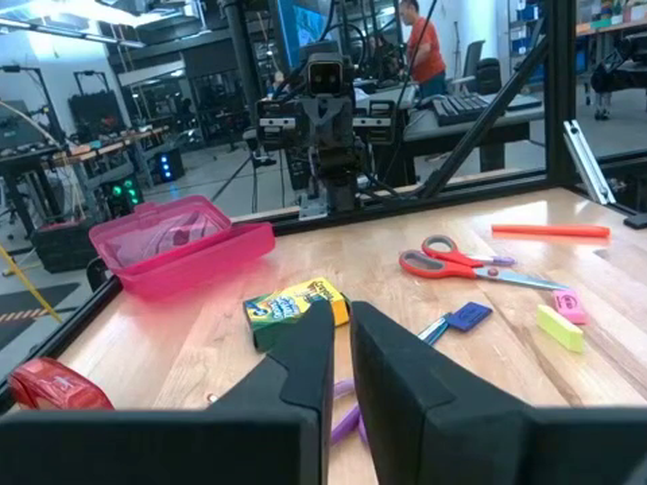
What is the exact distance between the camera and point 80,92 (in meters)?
4.52

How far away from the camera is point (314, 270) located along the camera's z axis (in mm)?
581

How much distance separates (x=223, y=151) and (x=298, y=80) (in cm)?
462.5

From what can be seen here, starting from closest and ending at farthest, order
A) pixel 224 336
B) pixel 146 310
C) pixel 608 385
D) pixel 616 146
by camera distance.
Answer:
1. pixel 608 385
2. pixel 224 336
3. pixel 146 310
4. pixel 616 146

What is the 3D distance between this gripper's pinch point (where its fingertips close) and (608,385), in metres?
0.28

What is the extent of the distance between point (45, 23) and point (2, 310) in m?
3.07

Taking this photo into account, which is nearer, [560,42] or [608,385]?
[608,385]

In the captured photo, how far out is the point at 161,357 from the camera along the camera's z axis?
442 mm

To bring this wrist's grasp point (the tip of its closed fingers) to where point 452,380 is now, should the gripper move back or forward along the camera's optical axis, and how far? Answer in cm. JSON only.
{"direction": "back", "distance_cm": 4.3}

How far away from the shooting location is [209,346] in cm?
44.5

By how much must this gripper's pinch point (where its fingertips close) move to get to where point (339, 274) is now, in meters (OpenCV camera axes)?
(0.014, 0.020, 0.447)

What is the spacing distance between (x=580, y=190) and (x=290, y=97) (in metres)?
0.46

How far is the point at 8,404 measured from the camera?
400 mm

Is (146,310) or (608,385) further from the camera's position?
(146,310)

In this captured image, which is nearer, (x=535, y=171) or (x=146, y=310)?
(x=146, y=310)

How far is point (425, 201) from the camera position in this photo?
0.73 m

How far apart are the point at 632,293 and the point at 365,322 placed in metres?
0.41

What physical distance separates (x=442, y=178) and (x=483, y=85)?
205.8 cm

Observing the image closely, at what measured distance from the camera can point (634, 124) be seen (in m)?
4.05

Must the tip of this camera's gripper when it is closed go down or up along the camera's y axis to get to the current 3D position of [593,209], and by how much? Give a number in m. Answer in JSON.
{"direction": "up", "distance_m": 0.064}

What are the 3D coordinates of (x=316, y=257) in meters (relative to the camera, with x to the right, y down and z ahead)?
(-0.012, 0.022, 0.620)

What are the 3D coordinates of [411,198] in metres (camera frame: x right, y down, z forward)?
(0.145, -0.072, 0.733)

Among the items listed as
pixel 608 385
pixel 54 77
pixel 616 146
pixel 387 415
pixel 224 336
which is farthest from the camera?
pixel 54 77

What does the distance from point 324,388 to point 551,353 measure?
1.102 ft

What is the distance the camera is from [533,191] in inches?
28.05

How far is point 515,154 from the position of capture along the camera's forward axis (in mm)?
1105

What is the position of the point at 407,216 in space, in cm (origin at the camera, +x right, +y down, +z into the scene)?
(13.6, -4.3, 71.8)
